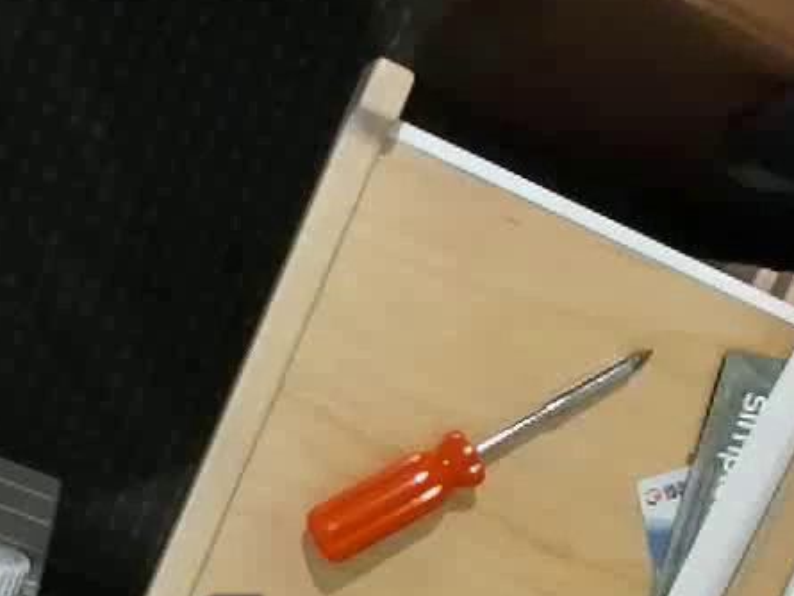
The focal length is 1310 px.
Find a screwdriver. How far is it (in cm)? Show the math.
Pixel: (413, 484)
Opposite edges: (315, 542), (651, 353)
Size in pixels = √((651 − 315)² + (542 − 353)²) = 386 px
Physical size ≈ 19.2 cm
Distance from the camera = focal length × physical size / size in pixels = 1310 × 19.2 / 386 = 65.2 cm
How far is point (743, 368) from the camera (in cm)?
66.3
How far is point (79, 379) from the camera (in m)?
1.29
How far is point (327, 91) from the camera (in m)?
1.27
